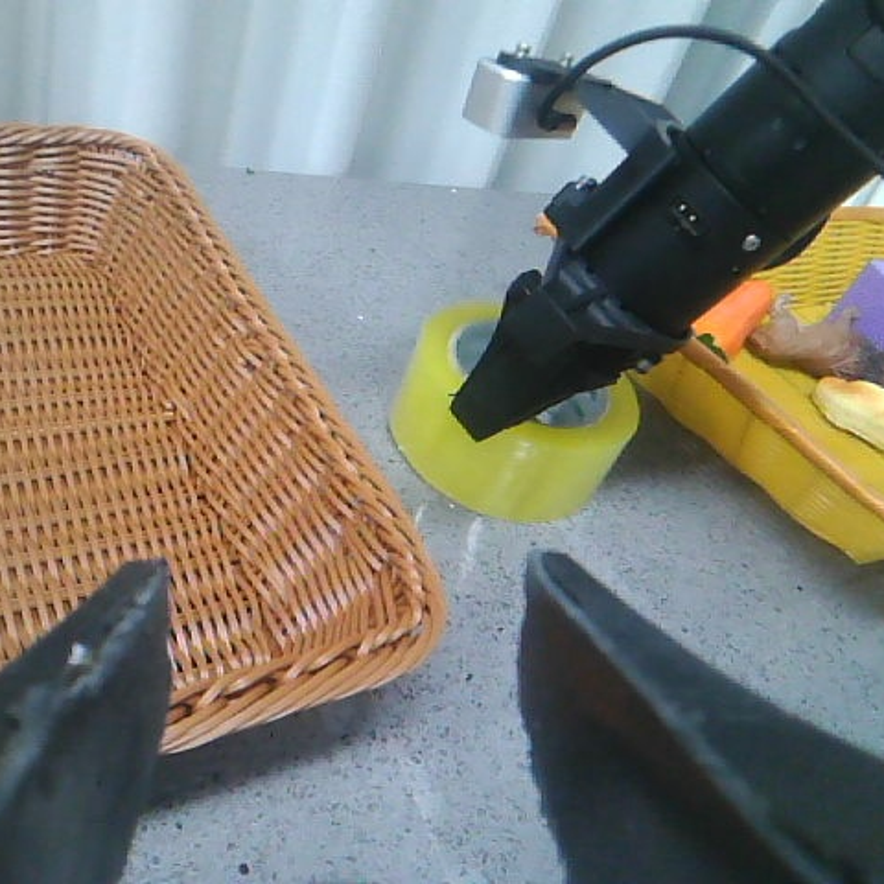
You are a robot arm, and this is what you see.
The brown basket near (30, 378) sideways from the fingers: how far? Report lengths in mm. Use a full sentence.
For the fingers to line up with the brown basket near (30, 378), the hand should shift 127 millimetres left.
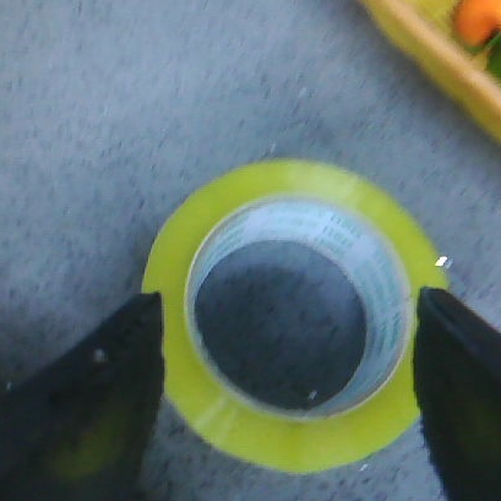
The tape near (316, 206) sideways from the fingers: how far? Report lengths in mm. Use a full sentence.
For the fingers to line up with the tape near (316, 206), the hand should shift 13 millimetres right.
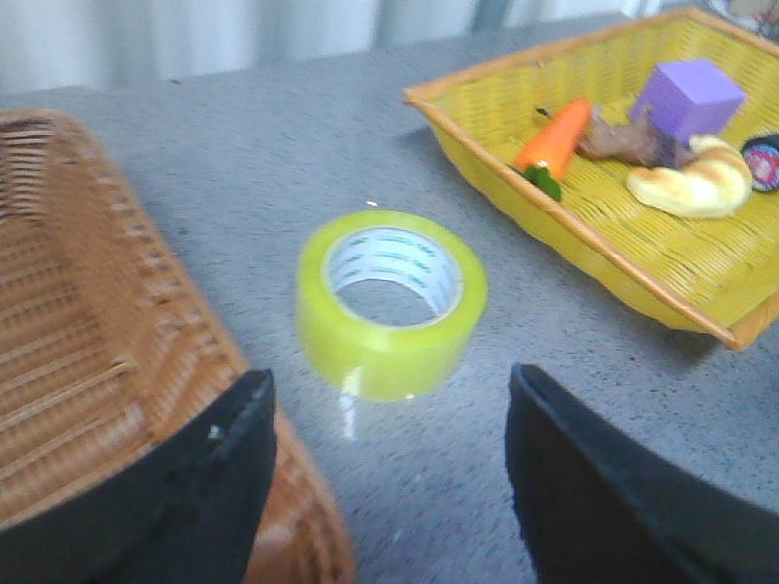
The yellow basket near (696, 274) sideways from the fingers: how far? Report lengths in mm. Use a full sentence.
For the fingers to line up with the yellow basket near (696, 274), the hand should shift 230 millimetres right.
